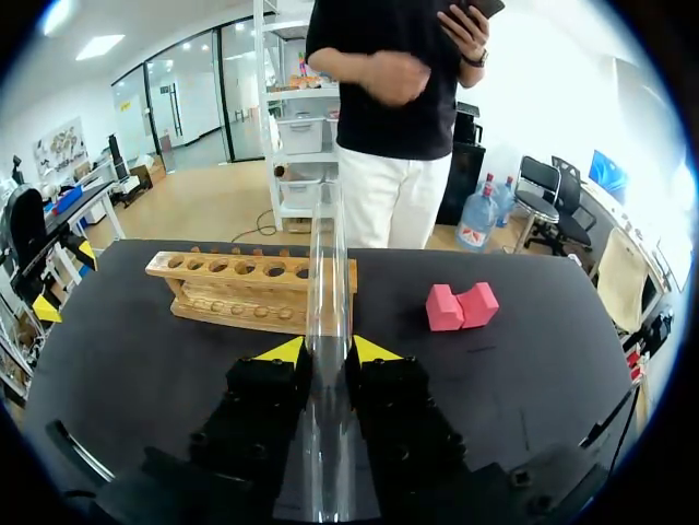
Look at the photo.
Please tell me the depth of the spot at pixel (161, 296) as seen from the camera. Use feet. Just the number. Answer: 0.9
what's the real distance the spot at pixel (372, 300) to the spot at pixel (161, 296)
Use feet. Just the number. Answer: 1.0
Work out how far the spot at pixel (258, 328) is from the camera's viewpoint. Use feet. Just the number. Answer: 0.8
